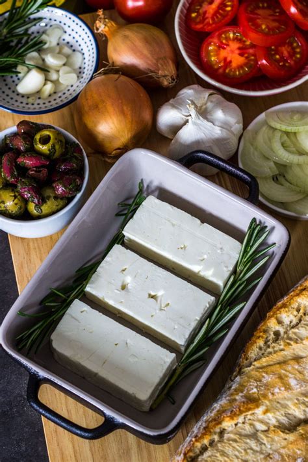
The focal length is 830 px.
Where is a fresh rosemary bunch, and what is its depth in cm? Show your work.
Pixel: (223, 305)
Edge pixels: (153, 408), (268, 230)
Apparent span = sqrt((268 - 153)**2 + (408 - 230)**2) = 212 px
Actual span ~ 16.4 cm
Depth = focal length * actual span / apparent span = 830 * 16.4 / 212 = 64.2 cm
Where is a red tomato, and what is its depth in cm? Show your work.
Pixel: (229, 56)
Edge pixels: (208, 36), (251, 77)
Apparent span = sqrt((251 - 208)**2 + (77 - 36)**2) = 59 px
Actual span ~ 5.1 cm
Depth = focal length * actual span / apparent span = 830 * 5.1 / 59 = 71.7 cm
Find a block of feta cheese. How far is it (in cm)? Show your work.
Pixel: (149, 297)
Edge pixels: (98, 269), (199, 324)
Apparent span = sqrt((199 - 98)**2 + (324 - 269)**2) = 115 px
Actual span ~ 8.9 cm
Depth = focal length * actual span / apparent span = 830 * 8.9 / 115 = 64.2 cm
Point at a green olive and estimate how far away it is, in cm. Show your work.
Pixel: (47, 204)
Edge pixels: (29, 213), (65, 197)
Apparent span = sqrt((65 - 29)**2 + (213 - 197)**2) = 39 px
Actual span ~ 3.1 cm
Depth = focal length * actual span / apparent span = 830 * 3.1 / 39 = 66.0 cm
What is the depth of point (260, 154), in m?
0.695
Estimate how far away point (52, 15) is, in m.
0.740
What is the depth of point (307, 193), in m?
0.686
